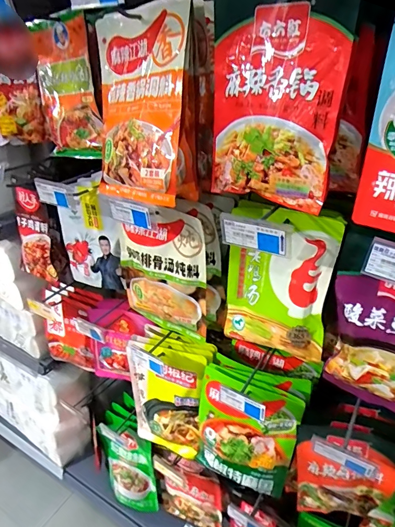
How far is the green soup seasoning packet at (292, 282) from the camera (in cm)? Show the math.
Opposite edges: (289, 209), (262, 346)
Physical span ≈ 23.4 cm
Apparent span = √((289 − 262)² + (346 − 209)²) = 140 px
Focal length ≈ 380 px
Depth = focal length × physical span / apparent span = 380 × 23.4 / 140 = 63.5 cm
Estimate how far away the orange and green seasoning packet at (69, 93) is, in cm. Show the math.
Opposite edges: (58, 13), (85, 157)
Physical span ≈ 27.0 cm
Apparent span = √((85 − 58)² + (157 − 13)²) = 147 px
Depth = focal length × physical span / apparent span = 380 × 27.0 / 147 = 69.8 cm
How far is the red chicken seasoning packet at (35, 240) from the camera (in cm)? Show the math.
Opposite edges: (27, 188), (43, 279)
Physical span ≈ 21.8 cm
Apparent span = √((43 − 27)² + (279 − 188)²) = 92 px
Depth = focal length × physical span / apparent span = 380 × 21.8 / 92 = 90.0 cm
